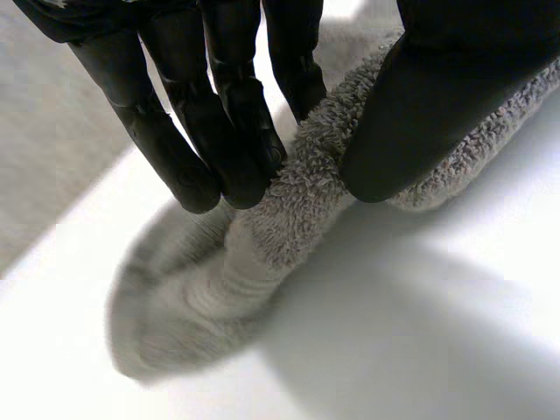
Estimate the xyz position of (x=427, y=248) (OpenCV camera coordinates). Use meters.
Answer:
(0.062, 0.015, 0.144)

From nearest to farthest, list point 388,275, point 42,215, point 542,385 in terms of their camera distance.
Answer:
point 542,385 → point 388,275 → point 42,215

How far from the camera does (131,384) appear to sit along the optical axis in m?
0.194

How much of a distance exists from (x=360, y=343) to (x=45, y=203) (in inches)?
20.89

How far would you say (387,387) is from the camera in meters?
0.119

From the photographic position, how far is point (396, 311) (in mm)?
133

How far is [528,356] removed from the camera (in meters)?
0.108

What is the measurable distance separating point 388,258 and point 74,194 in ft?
1.681

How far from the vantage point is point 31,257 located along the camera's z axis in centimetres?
47.7

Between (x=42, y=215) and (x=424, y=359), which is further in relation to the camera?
(x=42, y=215)

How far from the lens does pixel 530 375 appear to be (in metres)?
0.105

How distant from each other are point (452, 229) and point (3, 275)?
1.933ft

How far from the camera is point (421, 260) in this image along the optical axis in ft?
0.465

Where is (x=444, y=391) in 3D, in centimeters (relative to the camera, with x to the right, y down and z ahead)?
(5.3, 5.9, 11.1)

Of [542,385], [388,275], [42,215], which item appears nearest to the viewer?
[542,385]

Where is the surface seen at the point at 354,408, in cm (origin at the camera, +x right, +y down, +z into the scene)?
(2.6, 6.9, 12.0)

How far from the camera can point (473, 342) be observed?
116 millimetres

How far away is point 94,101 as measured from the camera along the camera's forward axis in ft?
1.574

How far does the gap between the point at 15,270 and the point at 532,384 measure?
586 millimetres

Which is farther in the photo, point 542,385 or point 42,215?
point 42,215

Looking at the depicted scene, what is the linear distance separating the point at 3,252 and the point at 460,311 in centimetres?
59.1

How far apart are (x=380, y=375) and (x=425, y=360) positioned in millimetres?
17
